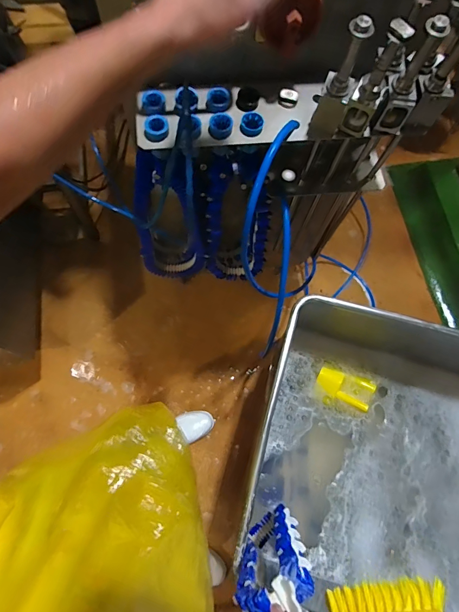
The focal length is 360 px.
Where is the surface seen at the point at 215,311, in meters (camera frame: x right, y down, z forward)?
(-0.059, 0.022, 1.540)

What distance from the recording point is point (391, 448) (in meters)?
1.06

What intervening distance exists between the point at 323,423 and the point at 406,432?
244 mm

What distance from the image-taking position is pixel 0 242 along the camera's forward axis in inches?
57.70

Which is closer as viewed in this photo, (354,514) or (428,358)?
(354,514)

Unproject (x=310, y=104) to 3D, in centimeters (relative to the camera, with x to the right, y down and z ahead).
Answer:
(13.6, -33.9, 60.9)

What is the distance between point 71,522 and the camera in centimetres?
24.7

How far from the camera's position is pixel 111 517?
303 mm

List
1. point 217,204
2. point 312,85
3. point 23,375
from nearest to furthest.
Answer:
point 312,85, point 217,204, point 23,375

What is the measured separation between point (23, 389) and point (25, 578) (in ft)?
4.83

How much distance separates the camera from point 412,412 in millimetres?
1111

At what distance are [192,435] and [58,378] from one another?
0.60 m

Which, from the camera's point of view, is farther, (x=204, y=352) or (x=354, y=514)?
(x=204, y=352)

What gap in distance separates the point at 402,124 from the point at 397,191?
4.870 feet

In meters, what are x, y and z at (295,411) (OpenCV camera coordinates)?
(0.199, 0.319, 1.095)

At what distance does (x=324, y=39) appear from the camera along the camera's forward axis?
58.0 centimetres

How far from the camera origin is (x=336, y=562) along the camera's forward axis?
96.5cm

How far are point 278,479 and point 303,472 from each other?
0.08 metres

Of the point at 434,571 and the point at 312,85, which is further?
the point at 434,571

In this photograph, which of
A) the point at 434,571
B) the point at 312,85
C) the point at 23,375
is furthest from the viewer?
the point at 23,375

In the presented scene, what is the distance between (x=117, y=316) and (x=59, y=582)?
142.4cm

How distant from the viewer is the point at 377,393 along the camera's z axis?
1129 mm

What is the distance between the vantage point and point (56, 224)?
1.58 metres
